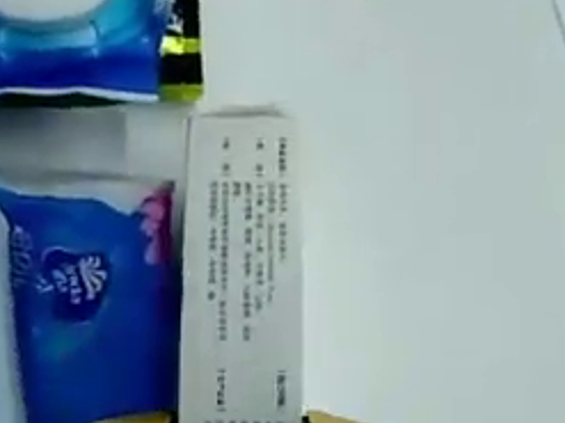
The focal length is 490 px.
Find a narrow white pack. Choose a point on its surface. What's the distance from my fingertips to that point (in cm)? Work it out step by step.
Where the fingertips would meet: pixel (278, 384), depth ~ 12.8 cm
Narrow white pack: pixel (241, 286), depth ~ 10.8 cm
Forward = object depth - fingertip depth = 10.8 - 12.8 = -2.0 cm
Right of the fingertips ~ -1.1 cm
Down from the fingertips ~ -3.3 cm
Distance = sqrt(forward**2 + right**2 + down**2) = sqrt((-2.0)**2 + (-1.1)**2 + (-3.3)**2) = 4.0 cm
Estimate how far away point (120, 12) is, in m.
0.144
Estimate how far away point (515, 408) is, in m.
0.193
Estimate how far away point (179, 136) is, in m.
0.178
